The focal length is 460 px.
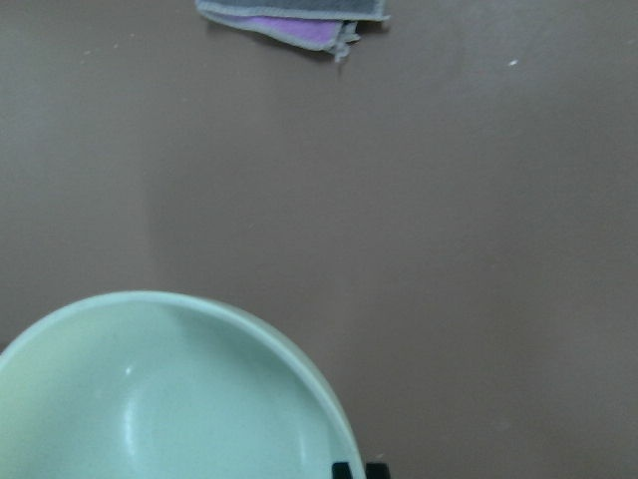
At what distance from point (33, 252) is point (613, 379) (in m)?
0.423

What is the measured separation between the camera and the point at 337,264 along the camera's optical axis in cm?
30.3

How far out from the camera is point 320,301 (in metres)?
0.306

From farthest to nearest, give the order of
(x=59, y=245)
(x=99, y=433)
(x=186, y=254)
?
1. (x=59, y=245)
2. (x=186, y=254)
3. (x=99, y=433)

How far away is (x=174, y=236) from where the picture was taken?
0.340 m

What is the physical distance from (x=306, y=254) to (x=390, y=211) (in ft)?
0.207

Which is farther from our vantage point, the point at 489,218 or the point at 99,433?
the point at 489,218

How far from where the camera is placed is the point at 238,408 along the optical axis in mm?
199

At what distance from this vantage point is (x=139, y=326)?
0.650ft

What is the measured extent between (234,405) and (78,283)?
22.9 cm

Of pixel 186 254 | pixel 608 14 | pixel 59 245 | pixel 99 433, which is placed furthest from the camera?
pixel 59 245

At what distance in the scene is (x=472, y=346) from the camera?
0.907 feet

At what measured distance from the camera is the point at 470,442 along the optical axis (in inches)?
10.84

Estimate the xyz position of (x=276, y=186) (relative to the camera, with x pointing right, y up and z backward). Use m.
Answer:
(-0.030, 0.036, -0.318)

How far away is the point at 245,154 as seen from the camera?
32.5 centimetres

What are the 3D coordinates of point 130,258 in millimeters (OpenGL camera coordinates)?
(-145, -16, -351)

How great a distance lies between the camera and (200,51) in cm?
33.9

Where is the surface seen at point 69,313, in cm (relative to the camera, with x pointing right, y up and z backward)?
(-10.4, -3.1, -19.1)

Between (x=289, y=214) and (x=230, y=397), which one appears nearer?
(x=230, y=397)

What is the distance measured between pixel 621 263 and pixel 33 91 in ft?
1.473

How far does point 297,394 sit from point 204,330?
1.93 inches

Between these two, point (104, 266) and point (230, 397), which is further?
point (104, 266)

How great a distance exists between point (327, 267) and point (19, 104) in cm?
30.3
